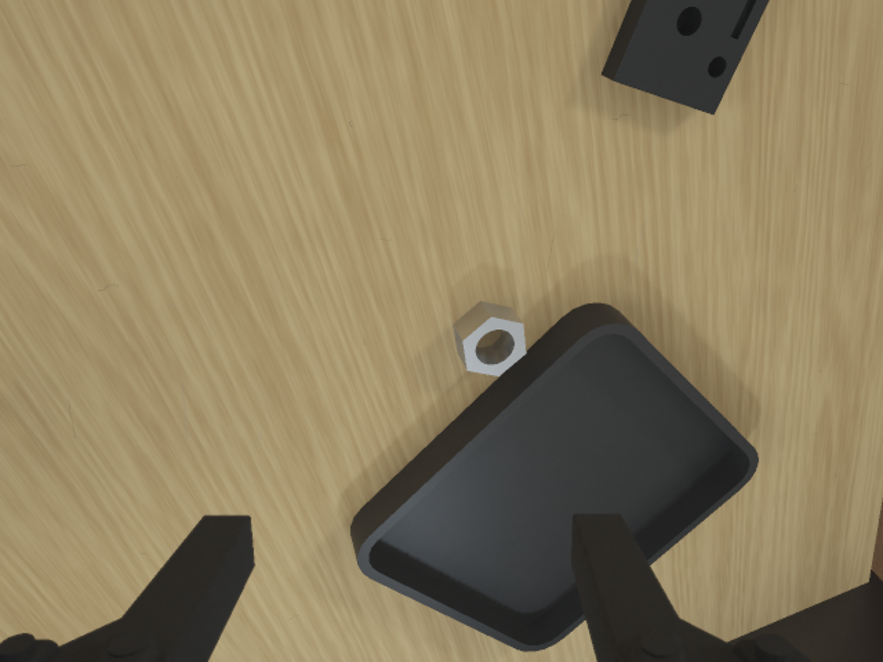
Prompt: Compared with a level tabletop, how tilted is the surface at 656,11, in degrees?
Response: About 0 deg

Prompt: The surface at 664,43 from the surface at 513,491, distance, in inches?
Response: About 12 inches

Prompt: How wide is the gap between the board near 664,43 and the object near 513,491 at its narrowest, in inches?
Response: About 5 inches

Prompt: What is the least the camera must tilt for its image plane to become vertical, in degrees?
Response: About 55 deg

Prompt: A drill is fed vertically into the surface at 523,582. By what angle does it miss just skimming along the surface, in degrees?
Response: About 90 deg

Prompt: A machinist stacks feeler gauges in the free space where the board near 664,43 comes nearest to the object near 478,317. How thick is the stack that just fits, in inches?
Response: About 6 inches

